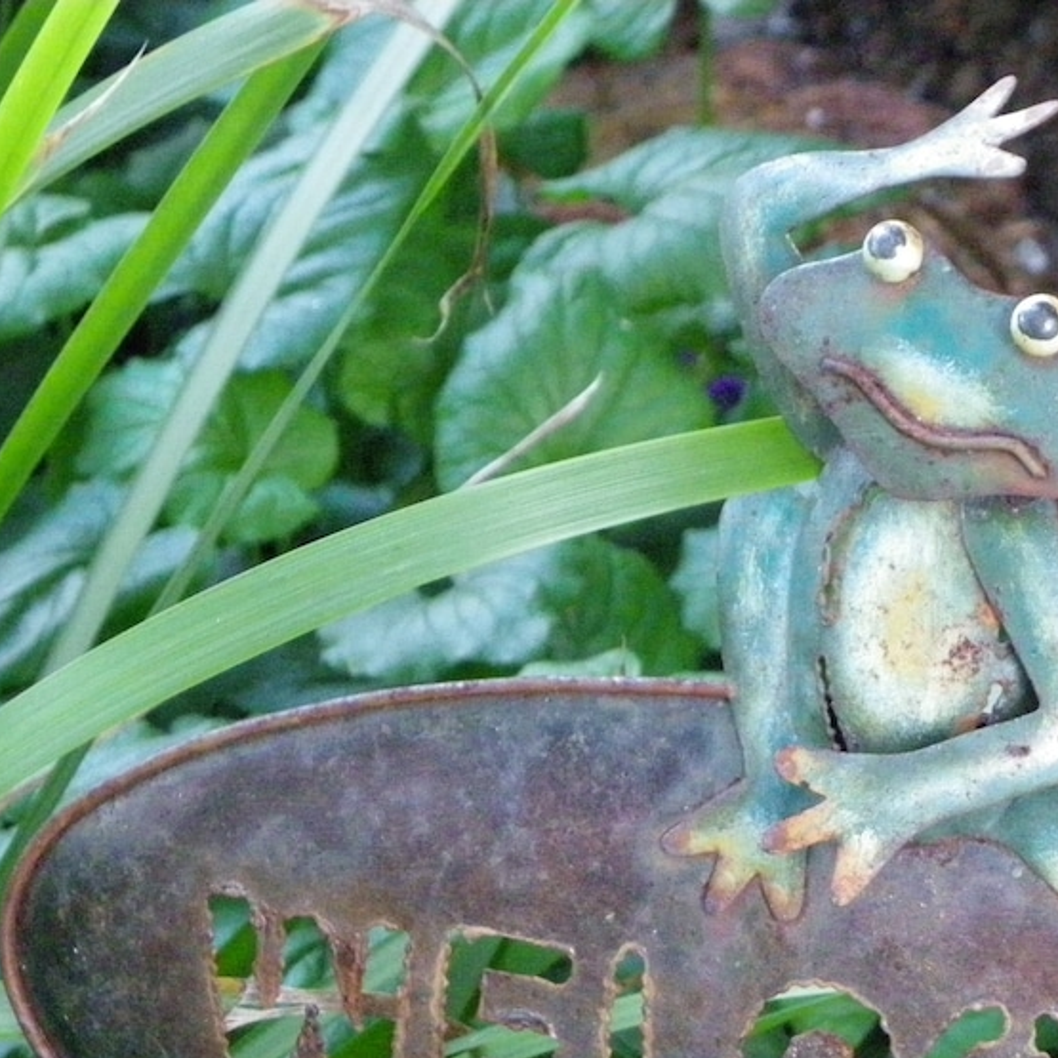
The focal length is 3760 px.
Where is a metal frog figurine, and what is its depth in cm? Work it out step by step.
Pixel: (935, 559)
Edge pixels: (887, 153), (963, 834)
Span in the image = √((963 - 887)² + (834 - 153)²) = 685 px
Actual span ≈ 10.2 cm
Depth = focal length · actual span / span in the image = 3760 · 10.2 / 685 = 56.0 cm
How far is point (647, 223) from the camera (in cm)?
92.6
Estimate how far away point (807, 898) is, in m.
0.579
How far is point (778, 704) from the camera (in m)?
0.569
